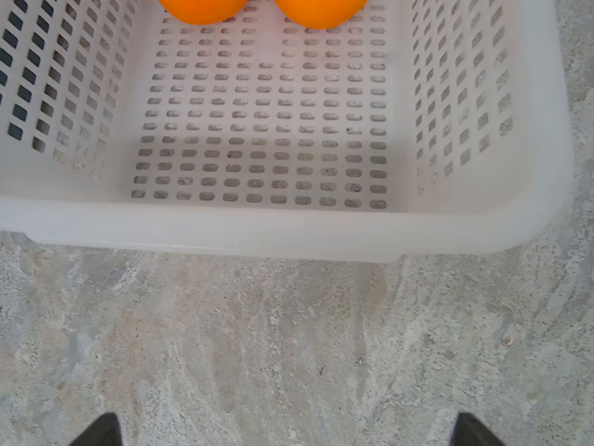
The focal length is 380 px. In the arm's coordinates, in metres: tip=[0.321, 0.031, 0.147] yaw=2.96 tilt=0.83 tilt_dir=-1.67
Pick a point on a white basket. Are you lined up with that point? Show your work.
White basket: at (241, 226)
Spot straight below the gripper: (303, 395)
Error right in the picture: about -0.019 m
Error up in the picture: about 0.061 m
Picture right, in the arm's axes = (cos(yaw), sin(yaw)) = (cos(2.96), sin(2.96)) = (-0.984, 0.181)
Picture up, in the arm's axes = (-sin(yaw), cos(yaw)) = (-0.181, -0.984)
Move = error right * picture right + error up * picture up = -0.019 * (-0.984, 0.181) + 0.061 * (-0.181, -0.984) = (0.008, -0.063) m
Goal = tip + move = (0.321, 0.031) + (0.008, -0.063) = (0.329, -0.032) m
Distance to move = sqrt(0.008^2 + (-0.063)^2) = 0.064 m
Lined up (within 0.02 m)? 0.064 >= 0.02, so no
